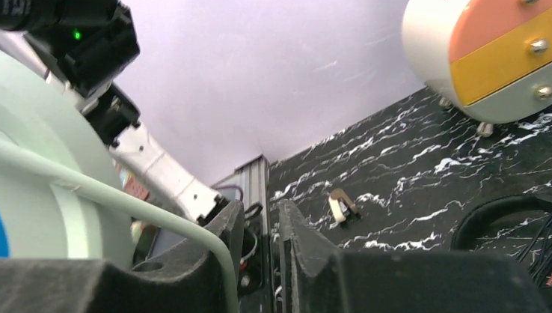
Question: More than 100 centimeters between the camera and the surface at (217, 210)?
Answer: no

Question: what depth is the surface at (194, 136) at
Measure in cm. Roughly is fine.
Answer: roughly 87 centimeters

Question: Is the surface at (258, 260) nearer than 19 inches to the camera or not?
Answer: no

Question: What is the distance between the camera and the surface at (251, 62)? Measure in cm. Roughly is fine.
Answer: roughly 77 centimeters

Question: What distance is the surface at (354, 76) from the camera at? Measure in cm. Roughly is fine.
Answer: roughly 80 centimeters

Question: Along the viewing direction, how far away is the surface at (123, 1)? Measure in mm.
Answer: roughly 689 millimeters

